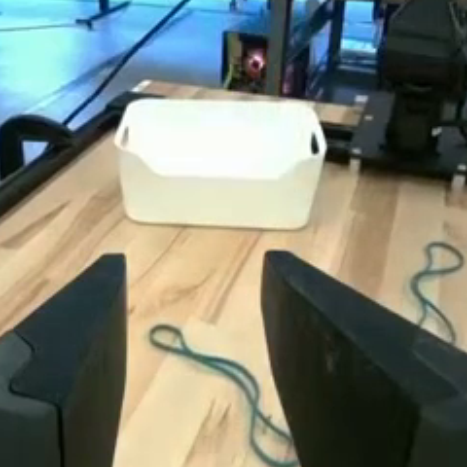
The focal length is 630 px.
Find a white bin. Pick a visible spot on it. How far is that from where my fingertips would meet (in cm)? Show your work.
Where the fingertips would meet: pixel (200, 281), depth ≈ 11.0 cm
White bin: pixel (222, 158), depth ≈ 65.7 cm
Forward = object depth - fingertip depth = 65.7 - 11.0 = 54.7 cm
Right of the fingertips ≈ 7.4 cm
Down from the fingertips ≈ -3.2 cm
Straight-line distance = sqrt(forward^2 + right^2 + down^2) = sqrt(54.7^2 + 7.4^2 + (-3.2)^2) = 55.3 cm
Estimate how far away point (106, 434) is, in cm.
8.2
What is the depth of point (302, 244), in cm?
57.6
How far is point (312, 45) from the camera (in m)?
2.938
